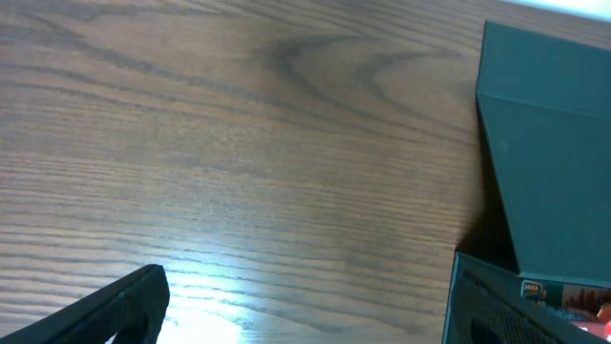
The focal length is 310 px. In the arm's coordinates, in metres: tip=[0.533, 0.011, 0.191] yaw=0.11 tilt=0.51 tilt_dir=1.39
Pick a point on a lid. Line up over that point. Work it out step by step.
Lid: pixel (544, 81)
Where the gripper would land: (272, 215)
Gap right in the image ≈ 0.289 m
Gap up in the image ≈ 0.143 m
Image right, in the arm's axes = (cos(yaw), sin(yaw)) = (cos(0.11), sin(0.11)) = (0.994, 0.110)
Image up, in the arm's axes = (-sin(yaw), cos(yaw)) = (-0.110, 0.994)
Move = gap right × image right + gap up × image up = 0.289 × (0.994, 0.110) + 0.143 × (-0.110, 0.994) = (0.272, 0.174) m
New position = tip + move = (0.533, 0.011) + (0.272, 0.174) = (0.805, 0.185) m
Length of the move = √(0.272² + 0.174²) = 0.323 m
Lined up to begin with (within 0.02 m)? 0.323 ≥ 0.02, so no
